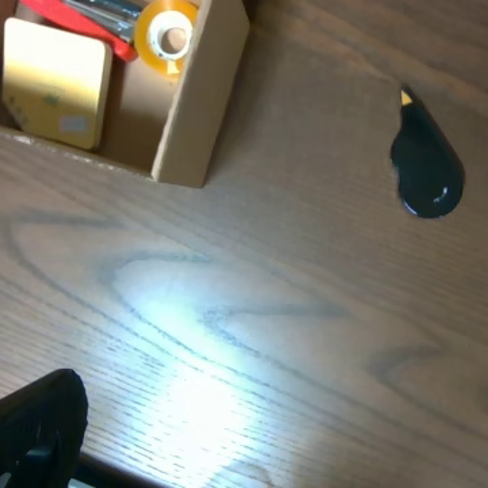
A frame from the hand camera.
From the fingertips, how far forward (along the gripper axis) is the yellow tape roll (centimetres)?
29.2
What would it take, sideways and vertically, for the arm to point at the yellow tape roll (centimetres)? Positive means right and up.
-9.1, 7.2
